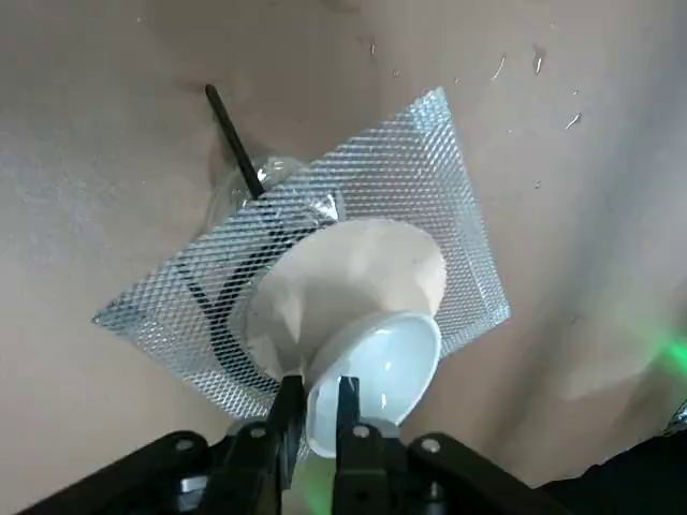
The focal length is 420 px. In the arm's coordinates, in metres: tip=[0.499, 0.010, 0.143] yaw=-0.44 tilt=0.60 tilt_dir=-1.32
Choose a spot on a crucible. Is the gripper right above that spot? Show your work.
Crucible: at (386, 363)
Going straight down, the gripper lands at: (323, 398)
Offset right in the image ≈ 0.027 m
Offset up in the image ≈ 0.006 m
Image right, in the arm's axes = (cos(yaw), sin(yaw)) = (cos(-0.44), sin(-0.44)) = (0.905, -0.426)
Image up, in the arm's axes = (-sin(yaw), cos(yaw)) = (0.426, 0.905)
Move = offset right × image right + offset up × image up = 0.027 × (0.905, -0.426) + 0.006 × (0.426, 0.905) = (0.027, -0.006) m
Goal = tip + move = (0.499, 0.010) + (0.027, -0.006) = (0.526, 0.004) m
Length of the move = √(0.027² + (-0.006)²) = 0.028 m
Lined up (within 0.02 m)? 0.028 ≥ 0.02, so no
